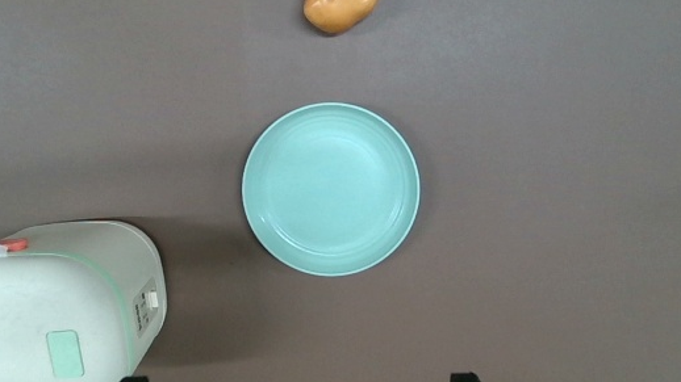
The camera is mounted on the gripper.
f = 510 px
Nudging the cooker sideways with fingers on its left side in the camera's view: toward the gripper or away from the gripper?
toward the gripper
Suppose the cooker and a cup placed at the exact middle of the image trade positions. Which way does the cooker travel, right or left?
right
